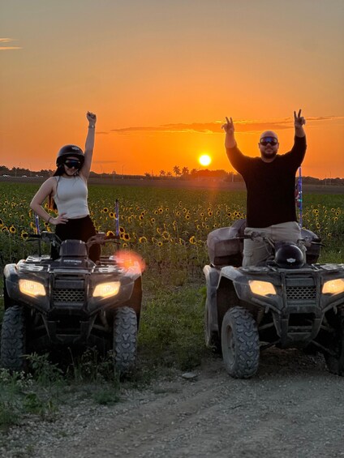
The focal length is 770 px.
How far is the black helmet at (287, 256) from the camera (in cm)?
692.2
